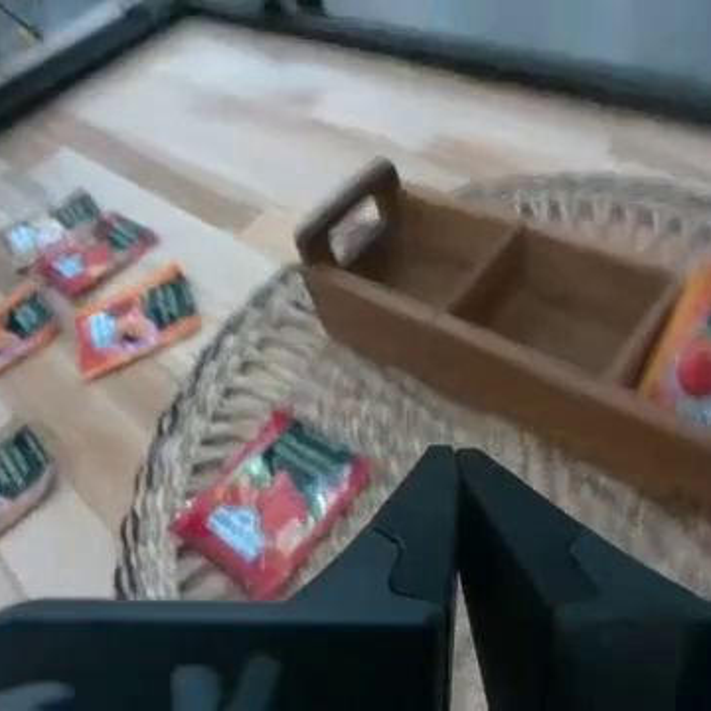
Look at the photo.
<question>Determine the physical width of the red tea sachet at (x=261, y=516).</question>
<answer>7cm</answer>
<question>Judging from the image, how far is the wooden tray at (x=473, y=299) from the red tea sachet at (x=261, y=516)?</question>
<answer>13cm</answer>
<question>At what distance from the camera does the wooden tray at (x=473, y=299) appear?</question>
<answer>29cm</answer>
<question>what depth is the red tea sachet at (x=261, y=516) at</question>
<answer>28cm</answer>
